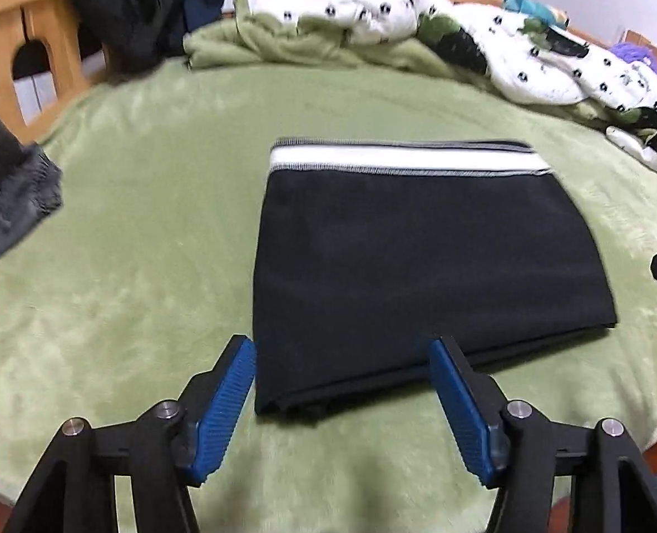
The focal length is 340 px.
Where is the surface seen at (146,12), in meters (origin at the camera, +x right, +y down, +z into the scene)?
(-0.467, -0.627, 0.589)

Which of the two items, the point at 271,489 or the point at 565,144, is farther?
the point at 565,144

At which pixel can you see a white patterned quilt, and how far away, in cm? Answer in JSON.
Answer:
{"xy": [515, 34], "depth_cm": 65.2}

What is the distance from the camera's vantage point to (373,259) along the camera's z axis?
0.26 metres

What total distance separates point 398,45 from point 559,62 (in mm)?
430

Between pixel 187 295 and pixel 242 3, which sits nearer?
pixel 187 295

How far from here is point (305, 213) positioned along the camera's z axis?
297 millimetres

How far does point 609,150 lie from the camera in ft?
1.93

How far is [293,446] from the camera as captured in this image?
0.19m

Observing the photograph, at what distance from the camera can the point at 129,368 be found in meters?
0.22

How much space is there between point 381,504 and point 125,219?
36.2 centimetres

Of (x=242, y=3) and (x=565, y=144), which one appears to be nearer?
(x=565, y=144)

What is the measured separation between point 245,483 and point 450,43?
88.8cm

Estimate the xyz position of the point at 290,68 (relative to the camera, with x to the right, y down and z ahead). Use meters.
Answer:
(-0.094, -0.461, 0.699)

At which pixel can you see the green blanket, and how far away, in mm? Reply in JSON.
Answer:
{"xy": [125, 213], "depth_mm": 338}

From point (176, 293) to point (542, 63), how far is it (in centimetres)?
93.0

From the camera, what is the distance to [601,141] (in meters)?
0.62

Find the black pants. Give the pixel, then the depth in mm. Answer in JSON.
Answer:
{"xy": [420, 269], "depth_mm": 253}

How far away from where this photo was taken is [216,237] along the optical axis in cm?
31.7

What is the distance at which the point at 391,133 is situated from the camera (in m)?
0.49
